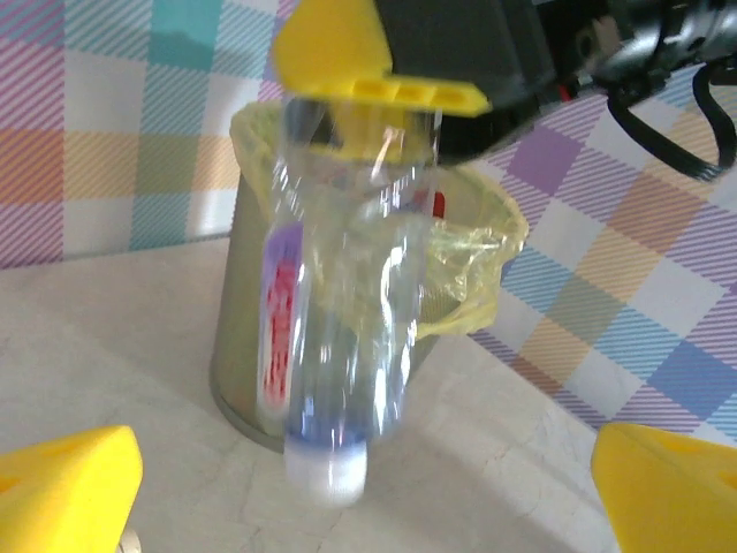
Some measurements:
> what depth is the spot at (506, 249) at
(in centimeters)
Depth: 34.6 centimeters.
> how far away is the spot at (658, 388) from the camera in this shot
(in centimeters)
Roughly 67.4 centimeters.
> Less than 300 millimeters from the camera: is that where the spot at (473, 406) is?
No
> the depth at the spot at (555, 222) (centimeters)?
Estimated at 71.8 centimeters.
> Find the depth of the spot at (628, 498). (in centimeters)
Close to 8.2 centimeters.
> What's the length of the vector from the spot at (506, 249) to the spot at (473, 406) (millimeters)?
Around 337 millimeters, point to point.
